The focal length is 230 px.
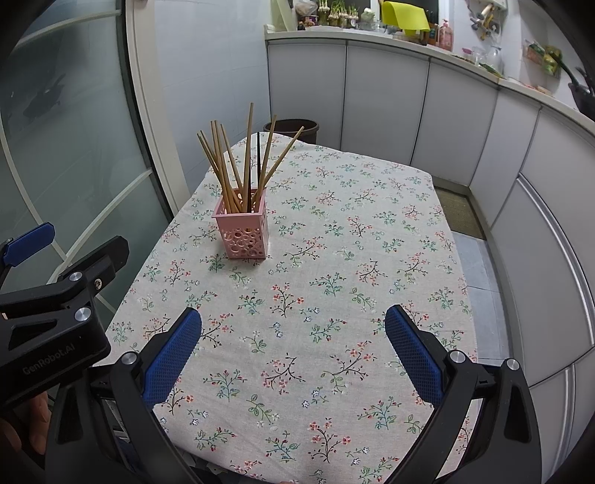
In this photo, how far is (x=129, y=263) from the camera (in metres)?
0.397

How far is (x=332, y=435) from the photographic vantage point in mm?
204

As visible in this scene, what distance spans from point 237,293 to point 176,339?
0.912 ft

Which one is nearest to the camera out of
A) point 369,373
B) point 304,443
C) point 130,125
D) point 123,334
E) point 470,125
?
point 304,443

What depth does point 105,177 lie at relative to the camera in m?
0.296

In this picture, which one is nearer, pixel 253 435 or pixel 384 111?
pixel 253 435

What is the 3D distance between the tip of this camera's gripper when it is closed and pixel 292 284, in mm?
239

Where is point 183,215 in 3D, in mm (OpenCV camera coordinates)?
(-246, -71, 469)

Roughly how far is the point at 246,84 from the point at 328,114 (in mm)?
458

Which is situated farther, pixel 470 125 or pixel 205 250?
pixel 470 125

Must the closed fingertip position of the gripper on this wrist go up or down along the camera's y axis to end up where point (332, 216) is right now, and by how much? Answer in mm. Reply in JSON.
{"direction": "up", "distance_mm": 100}

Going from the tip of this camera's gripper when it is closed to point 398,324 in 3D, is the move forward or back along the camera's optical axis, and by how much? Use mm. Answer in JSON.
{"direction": "back", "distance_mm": 33}

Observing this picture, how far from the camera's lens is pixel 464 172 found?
0.992 metres

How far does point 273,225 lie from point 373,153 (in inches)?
37.44

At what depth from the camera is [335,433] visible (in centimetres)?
20.6

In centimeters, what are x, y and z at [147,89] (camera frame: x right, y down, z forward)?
(-28.6, -30.7, 30.1)

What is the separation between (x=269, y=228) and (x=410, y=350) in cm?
39.8

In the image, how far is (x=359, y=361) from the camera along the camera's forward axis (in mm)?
273

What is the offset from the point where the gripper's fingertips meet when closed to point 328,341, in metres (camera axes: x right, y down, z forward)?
(0.048, 0.095, 0.168)

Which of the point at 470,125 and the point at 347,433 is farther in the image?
the point at 470,125

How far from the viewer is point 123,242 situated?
110 millimetres

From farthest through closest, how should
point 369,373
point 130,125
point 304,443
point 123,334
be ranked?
point 130,125 → point 123,334 → point 369,373 → point 304,443

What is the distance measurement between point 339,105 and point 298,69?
0.295m

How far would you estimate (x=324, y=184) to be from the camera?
561 millimetres

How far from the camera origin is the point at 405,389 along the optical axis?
236 millimetres

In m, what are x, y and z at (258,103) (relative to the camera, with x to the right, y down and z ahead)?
(-0.177, -0.727, 0.994)

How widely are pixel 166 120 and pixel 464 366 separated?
0.564 meters
